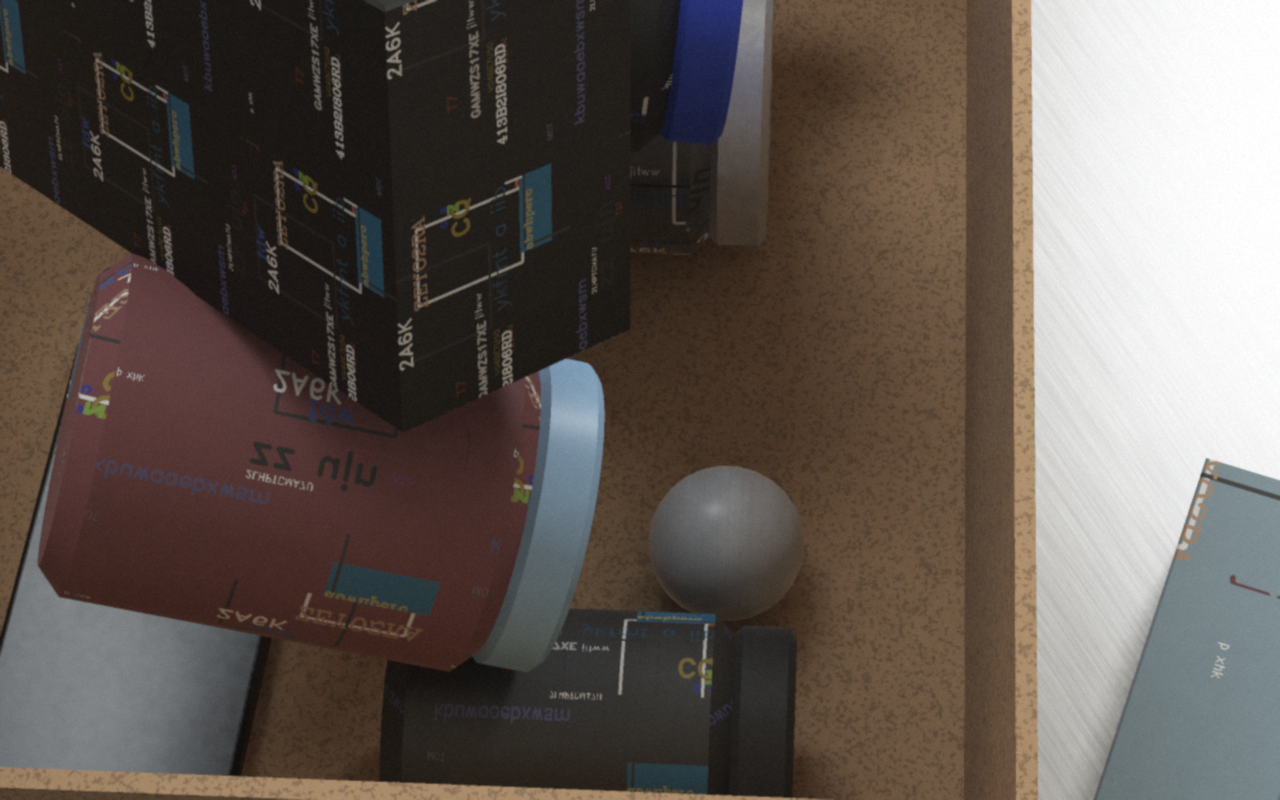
Q1. Roughly how far is the surface at x=354, y=628 from the jar near x=312, y=492 in the actual scene?
A1. 3.8 centimeters.

Q2. Roughly how far is the ball near x=726, y=543 from the surface at x=531, y=700 in the actual scene?
A2. 7.8 centimeters.

Q3. Roughly how far is the surface at x=683, y=567 from the surface at x=46, y=193 in the actual scene?
A3. 18.7 centimeters.

Q4. Roughly how far is the surface at x=1061, y=279 from the surface at x=36, y=207 in the actual scene?
A4. 28.7 centimeters.

Q5. i need the depth for the jar near x=312, y=492
A5. 74.0 centimeters.

Q6. Which has the lower depth value, the surface at x=354, y=628 or the surface at x=1061, y=279?
A6. The surface at x=354, y=628.

